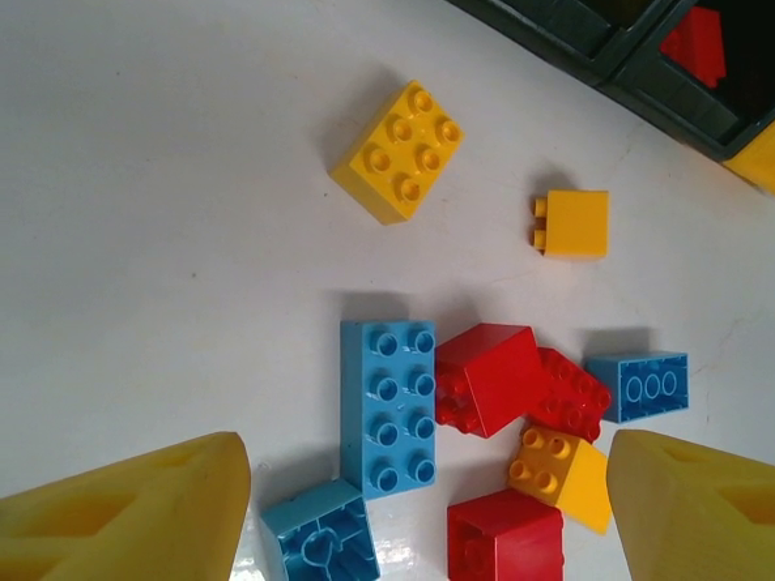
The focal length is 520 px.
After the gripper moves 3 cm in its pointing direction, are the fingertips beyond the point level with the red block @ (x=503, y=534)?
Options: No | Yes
No
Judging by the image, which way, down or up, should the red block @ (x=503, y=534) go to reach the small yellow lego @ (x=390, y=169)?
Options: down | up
up
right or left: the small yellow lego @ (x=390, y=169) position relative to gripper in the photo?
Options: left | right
left
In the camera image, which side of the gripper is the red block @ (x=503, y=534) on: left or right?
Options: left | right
right
